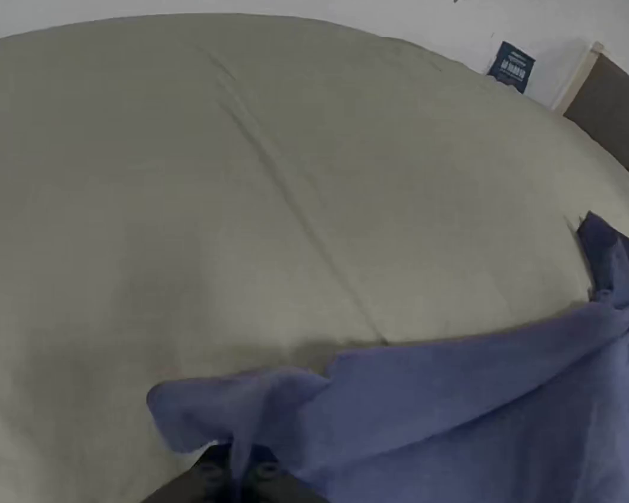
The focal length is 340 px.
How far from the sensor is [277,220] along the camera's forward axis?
0.711 ft

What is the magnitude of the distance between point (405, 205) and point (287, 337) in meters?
0.155

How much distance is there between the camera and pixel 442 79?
59.1 centimetres

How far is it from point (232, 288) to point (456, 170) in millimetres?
276

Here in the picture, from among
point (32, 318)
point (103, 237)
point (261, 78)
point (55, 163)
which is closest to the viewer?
point (32, 318)

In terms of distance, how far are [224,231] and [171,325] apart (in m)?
0.069

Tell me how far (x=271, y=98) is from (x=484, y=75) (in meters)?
0.857

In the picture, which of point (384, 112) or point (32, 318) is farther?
point (384, 112)

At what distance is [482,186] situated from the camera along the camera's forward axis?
0.337 m

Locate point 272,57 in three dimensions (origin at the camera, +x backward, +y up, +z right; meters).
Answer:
(-0.422, 0.270, -0.044)

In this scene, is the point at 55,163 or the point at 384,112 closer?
the point at 55,163

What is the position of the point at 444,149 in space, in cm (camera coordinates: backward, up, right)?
(-36.2, 11.6, 14.9)

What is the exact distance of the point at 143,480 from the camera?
105mm

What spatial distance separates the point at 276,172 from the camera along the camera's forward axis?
0.811 feet

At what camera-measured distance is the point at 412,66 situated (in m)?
0.589

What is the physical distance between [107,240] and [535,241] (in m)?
0.378

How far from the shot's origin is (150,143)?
237 millimetres

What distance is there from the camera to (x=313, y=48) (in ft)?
1.635

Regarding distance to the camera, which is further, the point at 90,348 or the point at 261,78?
the point at 261,78

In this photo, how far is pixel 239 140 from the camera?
0.865 ft

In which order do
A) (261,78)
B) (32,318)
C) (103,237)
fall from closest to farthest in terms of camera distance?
(32,318) < (103,237) < (261,78)

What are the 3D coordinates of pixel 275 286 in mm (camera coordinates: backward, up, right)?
(-184, -19, -21)

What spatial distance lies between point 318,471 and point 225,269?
0.117 metres
